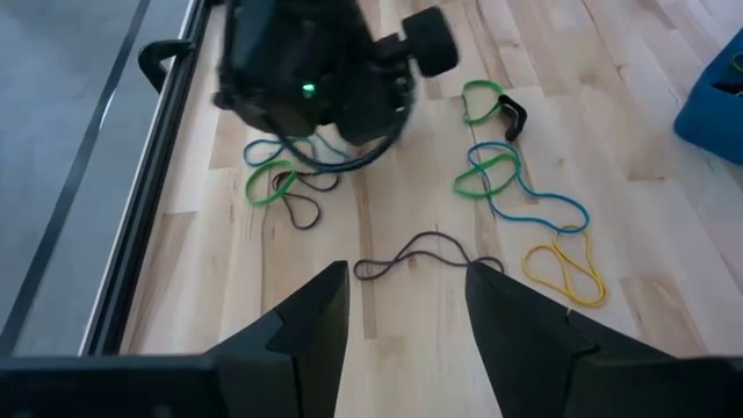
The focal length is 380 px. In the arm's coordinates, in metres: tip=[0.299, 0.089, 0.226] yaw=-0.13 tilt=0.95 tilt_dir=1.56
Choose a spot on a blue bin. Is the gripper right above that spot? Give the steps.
Blue bin: at (708, 125)
Spot straight below the gripper: (437, 393)
Gap right in the image ≈ 0.269 m
Gap up in the image ≈ 0.210 m
Image right, in the arm's axes = (cos(yaw), sin(yaw)) = (cos(-0.13), sin(-0.13)) = (0.992, -0.130)
Image up, in the arm's axes = (-sin(yaw), cos(yaw)) = (0.130, 0.992)
Move = gap right × image right + gap up × image up = 0.269 × (0.992, -0.130) + 0.210 × (0.130, 0.992) = (0.294, 0.173) m
New position = tip + move = (0.299, 0.089) + (0.294, 0.173) = (0.593, 0.262) m
Length of the move = √(0.294² + 0.173²) = 0.341 m
Lined up (within 0.02 m)? 0.341 ≥ 0.02, so no
